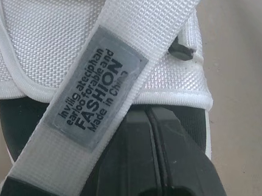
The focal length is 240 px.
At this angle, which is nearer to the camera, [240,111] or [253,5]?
[240,111]

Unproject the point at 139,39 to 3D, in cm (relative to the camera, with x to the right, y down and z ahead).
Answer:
(0.3, -1.7, 7.2)

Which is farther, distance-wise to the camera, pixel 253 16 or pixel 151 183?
pixel 253 16

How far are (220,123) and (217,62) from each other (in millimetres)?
42

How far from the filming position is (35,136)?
0.068 m

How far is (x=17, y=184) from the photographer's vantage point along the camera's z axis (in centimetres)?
6.7

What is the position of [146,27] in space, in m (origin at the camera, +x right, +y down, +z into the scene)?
(0.005, -0.021, 0.072)

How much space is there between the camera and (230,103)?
0.441 feet

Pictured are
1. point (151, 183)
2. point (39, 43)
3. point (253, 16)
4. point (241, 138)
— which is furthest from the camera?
point (253, 16)

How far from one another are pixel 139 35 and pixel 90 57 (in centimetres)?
1.6

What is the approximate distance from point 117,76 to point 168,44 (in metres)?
0.020

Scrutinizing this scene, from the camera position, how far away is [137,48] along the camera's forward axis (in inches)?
2.82

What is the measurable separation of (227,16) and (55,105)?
147 mm

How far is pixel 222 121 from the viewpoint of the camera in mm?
129

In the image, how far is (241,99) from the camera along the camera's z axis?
135 mm

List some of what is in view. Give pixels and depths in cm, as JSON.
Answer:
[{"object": "grey-labelled strap", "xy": [94, 99], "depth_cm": 6.8}]

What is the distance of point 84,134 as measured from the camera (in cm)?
6.9

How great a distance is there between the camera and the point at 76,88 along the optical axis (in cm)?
6.8
